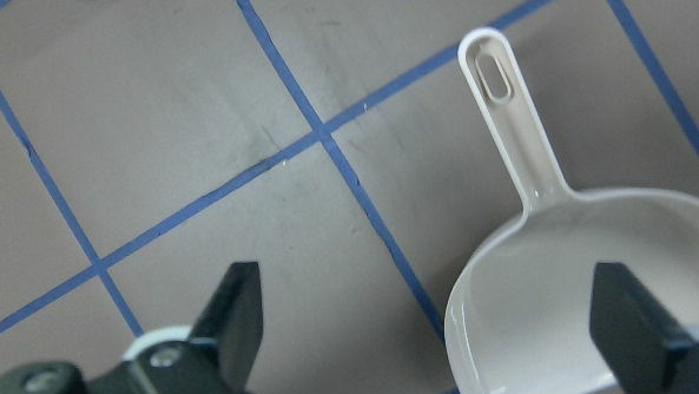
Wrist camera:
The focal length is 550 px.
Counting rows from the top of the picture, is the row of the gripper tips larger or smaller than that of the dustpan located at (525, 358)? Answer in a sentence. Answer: The row number is smaller for the gripper tips.
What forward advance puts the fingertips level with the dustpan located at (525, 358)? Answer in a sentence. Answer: Depth-wise, along the approach, the dustpan located at (525, 358) lies in front of the fingers by 24.1 centimetres.
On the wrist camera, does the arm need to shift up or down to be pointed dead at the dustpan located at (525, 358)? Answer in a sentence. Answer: To be aimed dead at the dustpan located at (525, 358), I should move in my camera view down.
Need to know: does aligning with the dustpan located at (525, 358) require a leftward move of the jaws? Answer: No
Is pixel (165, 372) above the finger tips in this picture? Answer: No.
